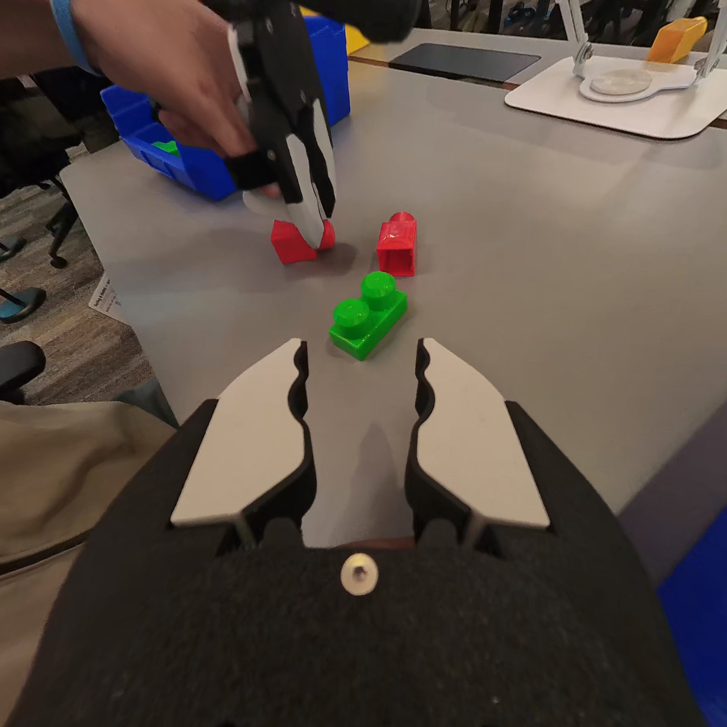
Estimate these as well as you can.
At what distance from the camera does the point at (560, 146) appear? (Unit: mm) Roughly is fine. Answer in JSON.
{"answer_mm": 345}

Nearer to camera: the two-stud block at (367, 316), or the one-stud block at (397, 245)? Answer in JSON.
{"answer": "two-stud block"}

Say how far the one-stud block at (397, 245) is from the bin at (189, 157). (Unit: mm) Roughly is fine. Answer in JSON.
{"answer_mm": 288}

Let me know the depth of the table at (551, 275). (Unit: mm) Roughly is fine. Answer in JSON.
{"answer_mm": 253}

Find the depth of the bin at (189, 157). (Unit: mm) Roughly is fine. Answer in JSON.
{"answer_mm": 355}

